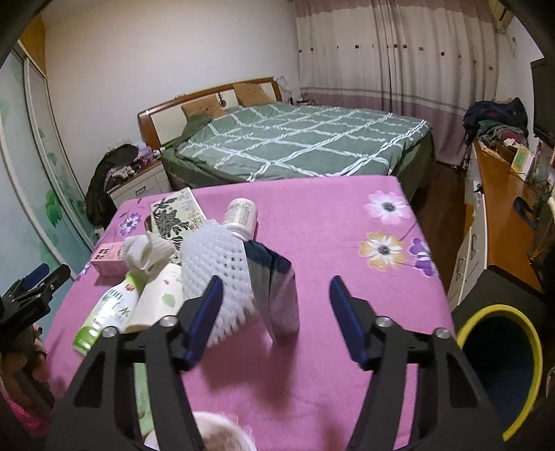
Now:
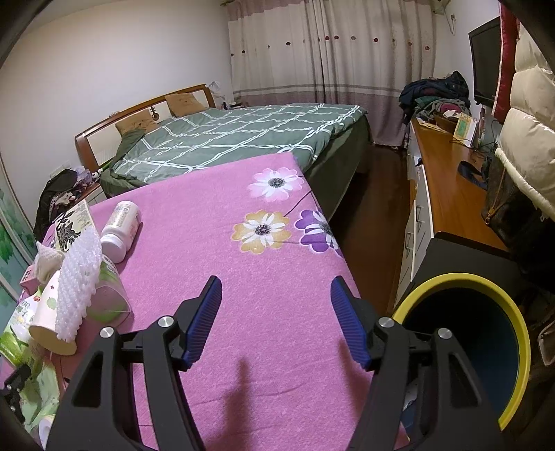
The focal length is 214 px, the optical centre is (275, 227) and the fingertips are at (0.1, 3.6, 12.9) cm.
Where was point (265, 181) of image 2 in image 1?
[378, 203]
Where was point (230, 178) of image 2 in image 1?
[344, 193]
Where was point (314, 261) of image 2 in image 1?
[425, 283]
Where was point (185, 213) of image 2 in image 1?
[305, 220]
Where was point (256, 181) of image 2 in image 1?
[371, 201]
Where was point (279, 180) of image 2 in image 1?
[390, 205]
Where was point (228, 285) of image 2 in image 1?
[364, 295]
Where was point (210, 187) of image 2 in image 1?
[326, 198]
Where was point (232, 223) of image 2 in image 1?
[356, 239]
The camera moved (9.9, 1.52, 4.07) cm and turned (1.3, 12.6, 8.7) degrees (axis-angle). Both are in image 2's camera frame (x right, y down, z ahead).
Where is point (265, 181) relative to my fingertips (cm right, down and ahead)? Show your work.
Same point in image 1: (378, 203)
Lens distortion: too large to triangulate
Depth ≈ 29.5 cm
Right of the camera = (x - centre x) × depth / focal length = (265 - 275) × 29.5 / 214 = -1.4 cm
Down from the camera = (y - centre y) × depth / focal length = (181 - 227) × 29.5 / 214 = -6.3 cm
Offset = (right, down, depth) - fingertips = (-1.4, -6.3, 29.5) - (0.1, 3.6, 12.9) = (-1.5, -9.9, 16.6) cm
Between the fingers? no
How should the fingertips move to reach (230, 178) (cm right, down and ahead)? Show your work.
Same point in image 1: (344, 193)
Lens distortion: too large to triangulate
Depth ≈ 31.3 cm
Right of the camera ≈ -6.9 cm
Down from the camera ≈ -7.4 cm
Offset = (right, down, depth) - fingertips = (-6.9, -7.4, 31.3) - (0.1, 3.6, 12.9) = (-7.0, -11.0, 18.4) cm
Between the fingers? no
